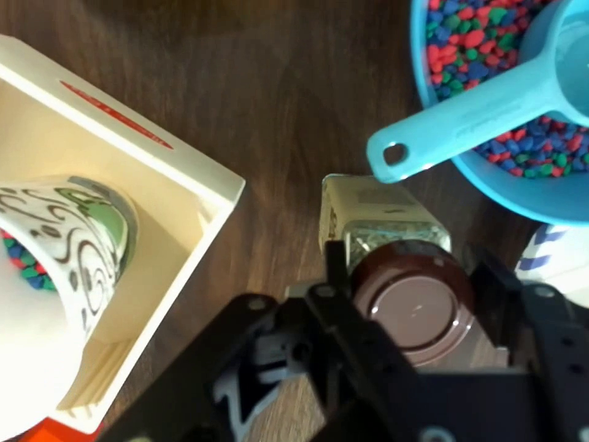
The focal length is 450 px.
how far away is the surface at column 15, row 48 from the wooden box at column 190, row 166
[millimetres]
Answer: approx. 99 mm
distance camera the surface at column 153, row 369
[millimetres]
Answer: approx. 283 mm
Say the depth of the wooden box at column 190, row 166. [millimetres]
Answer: approx. 214 mm
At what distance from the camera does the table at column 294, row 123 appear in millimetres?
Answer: approx. 247 mm
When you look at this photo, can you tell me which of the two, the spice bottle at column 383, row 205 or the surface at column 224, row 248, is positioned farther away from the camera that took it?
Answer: the surface at column 224, row 248
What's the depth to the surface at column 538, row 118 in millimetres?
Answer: approx. 215 mm
